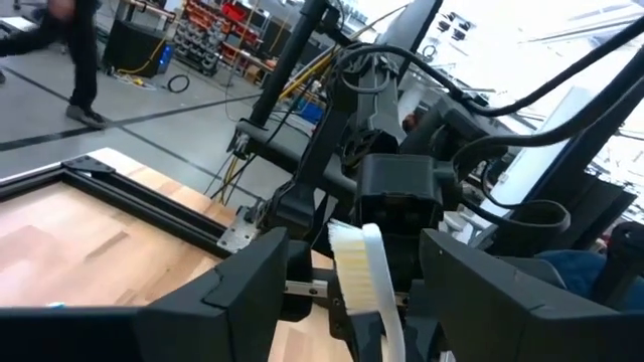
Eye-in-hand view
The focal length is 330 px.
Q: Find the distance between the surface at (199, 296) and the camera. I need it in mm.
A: 62
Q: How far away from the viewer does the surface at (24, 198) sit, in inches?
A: 18.5
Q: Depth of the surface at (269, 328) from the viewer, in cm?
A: 8.5
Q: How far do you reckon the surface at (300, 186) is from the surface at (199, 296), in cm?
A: 49.1
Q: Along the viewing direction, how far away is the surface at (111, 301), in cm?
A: 40.0
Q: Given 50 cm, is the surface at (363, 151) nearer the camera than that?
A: Yes.
